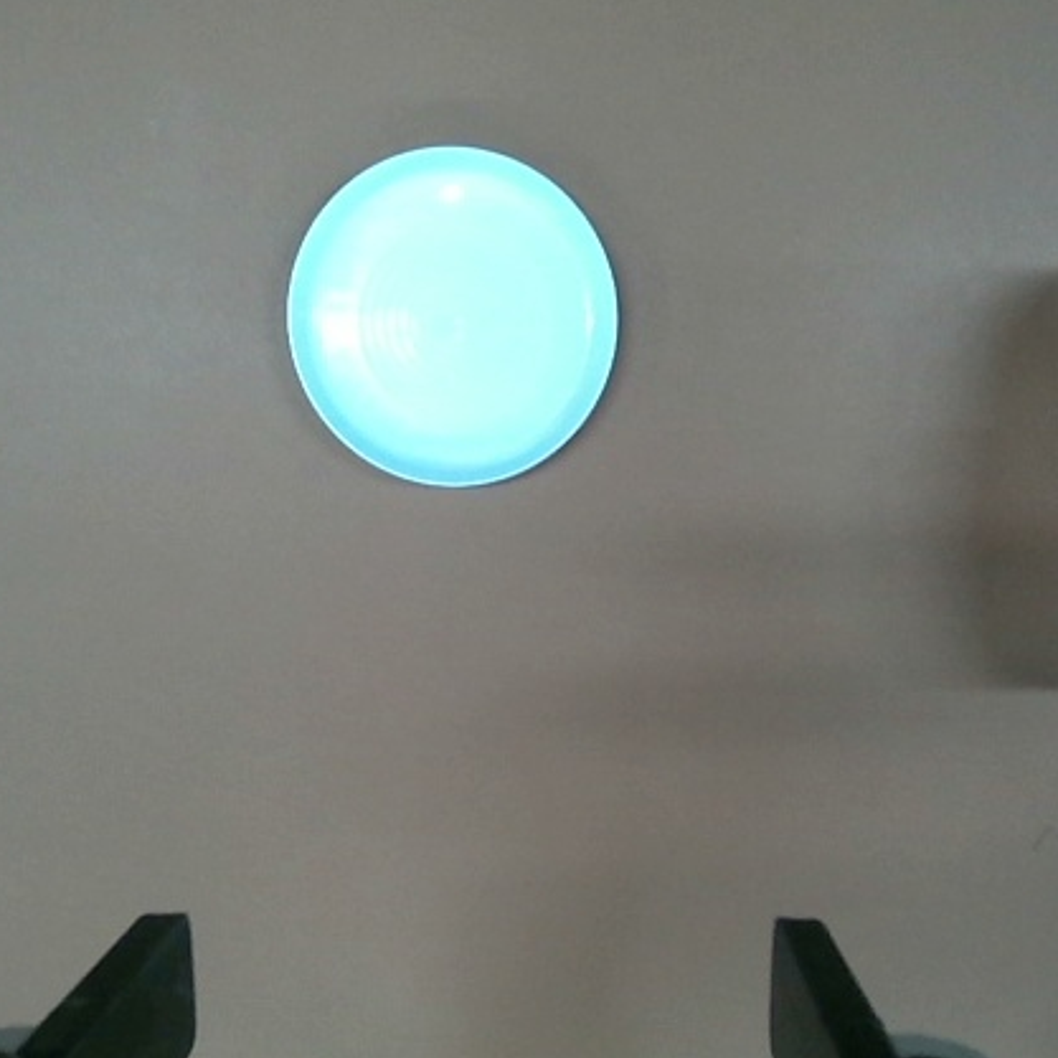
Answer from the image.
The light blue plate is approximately 18.6 cm in width.
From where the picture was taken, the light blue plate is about 56.2 cm away.
